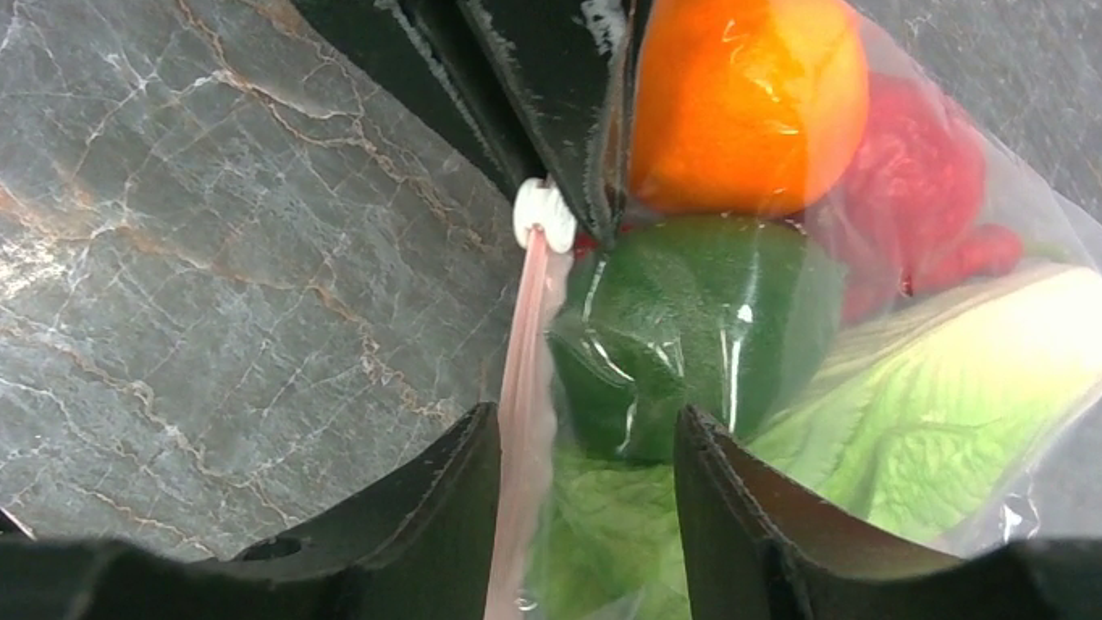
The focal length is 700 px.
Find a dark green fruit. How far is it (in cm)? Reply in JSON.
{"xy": [695, 323], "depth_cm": 15.8}
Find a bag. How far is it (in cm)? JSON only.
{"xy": [952, 344], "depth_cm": 24.5}
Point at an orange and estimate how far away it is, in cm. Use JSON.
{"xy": [752, 76], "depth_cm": 16.1}
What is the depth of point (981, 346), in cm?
25.0
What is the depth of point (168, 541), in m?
0.180
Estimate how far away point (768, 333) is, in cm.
16.2
